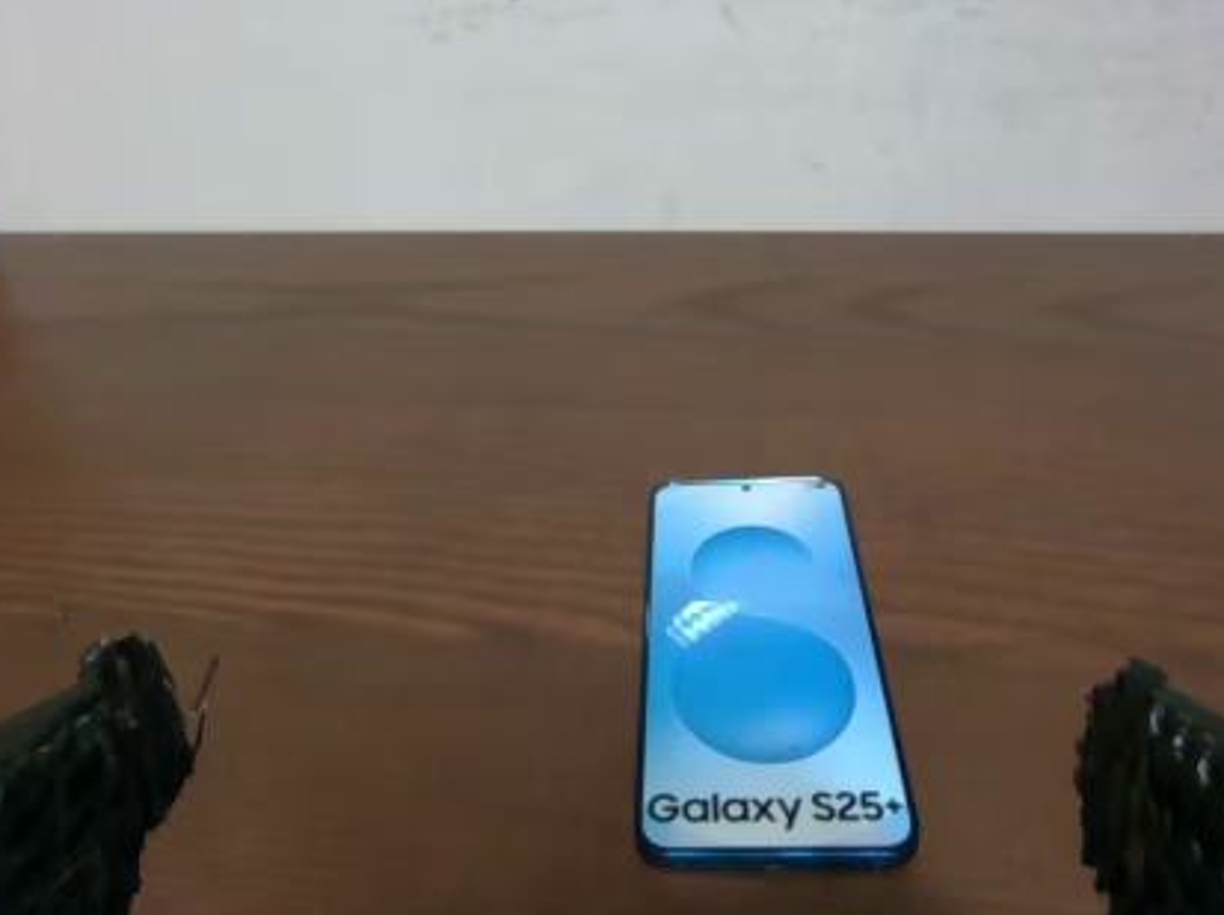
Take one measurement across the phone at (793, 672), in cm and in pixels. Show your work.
Real size: about 7.4 cm
Edge pixels: (644, 672), (884, 672)
Size in the image = 884 - 644 = 240 px
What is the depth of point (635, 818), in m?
0.260
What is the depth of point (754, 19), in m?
0.542
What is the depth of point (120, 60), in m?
0.599
